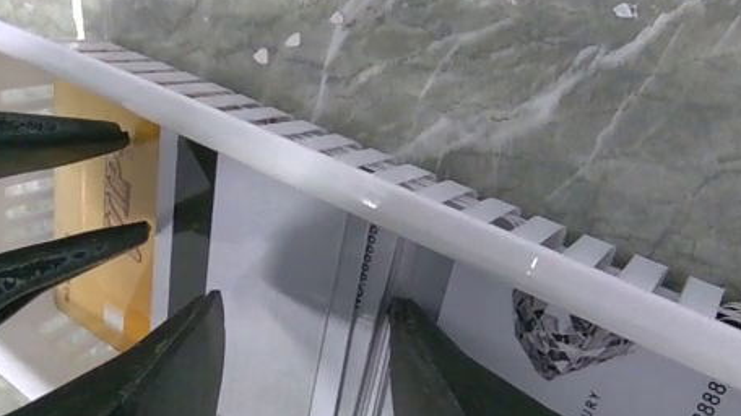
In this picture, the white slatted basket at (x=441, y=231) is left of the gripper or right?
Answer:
right
